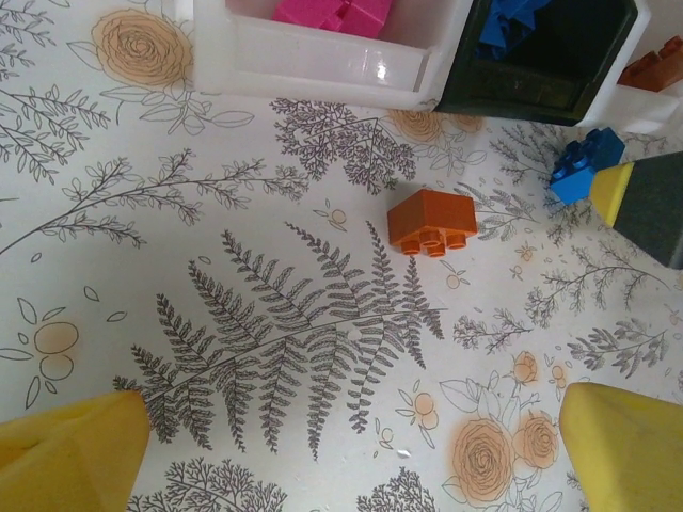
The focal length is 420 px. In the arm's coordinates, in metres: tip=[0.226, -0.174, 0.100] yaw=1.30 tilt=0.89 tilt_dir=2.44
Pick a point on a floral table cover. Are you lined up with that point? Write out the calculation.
Floral table cover: at (197, 258)
Going straight down, the gripper lands at: (255, 406)
Gap right in the image: about -0.028 m
Gap up in the image: about 0.057 m
Image right, in the arm's axes = (cos(yaw), sin(yaw)) = (cos(1.30), sin(1.30)) = (0.267, 0.964)
Image up, in the arm's axes = (-sin(yaw), cos(yaw)) = (-0.964, 0.267)
Move = gap right * image right + gap up * image up = -0.028 * (0.267, 0.964) + 0.057 * (-0.964, 0.267) = (-0.062, -0.012) m
Target = tip + move = (0.226, -0.174) + (-0.062, -0.012) = (0.164, -0.186) m
Length of the move = sqrt((-0.062)^2 + (-0.012)^2) = 0.063 m
Lined up (within 0.02 m)? 0.063 >= 0.02, so no
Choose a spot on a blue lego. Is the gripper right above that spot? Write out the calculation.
Blue lego: at (601, 152)
Going straight down, the gripper lands at: (255, 406)
Gap right in the image: about 0.203 m
Gap up in the image: about 0.148 m
Image right, in the arm's axes = (cos(yaw), sin(yaw)) = (cos(1.30), sin(1.30)) = (0.267, 0.964)
Image up, in the arm's axes = (-sin(yaw), cos(yaw)) = (-0.964, 0.267)
Move = gap right * image right + gap up * image up = 0.203 * (0.267, 0.964) + 0.148 * (-0.964, 0.267) = (-0.088, 0.235) m
Target = tip + move = (0.226, -0.174) + (-0.088, 0.235) = (0.138, 0.061) m
Length of the move = sqrt((-0.088)^2 + 0.235^2) = 0.251 m
Lined up (within 0.02 m)? 0.251 >= 0.02, so no
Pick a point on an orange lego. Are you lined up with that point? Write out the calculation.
Orange lego: at (434, 221)
Going straight down, the gripper lands at: (255, 406)
Gap right in the image: about 0.069 m
Gap up in the image: about 0.079 m
Image right, in the arm's axes = (cos(yaw), sin(yaw)) = (cos(1.30), sin(1.30)) = (0.267, 0.964)
Image up, in the arm's axes = (-sin(yaw), cos(yaw)) = (-0.964, 0.267)
Move = gap right * image right + gap up * image up = 0.069 * (0.267, 0.964) + 0.079 * (-0.964, 0.267) = (-0.058, 0.088) m
Target = tip + move = (0.226, -0.174) + (-0.058, 0.088) = (0.168, -0.086) m
Length of the move = sqrt((-0.058)^2 + 0.088^2) = 0.105 m
Lined up (within 0.02 m)? 0.105 >= 0.02, so no
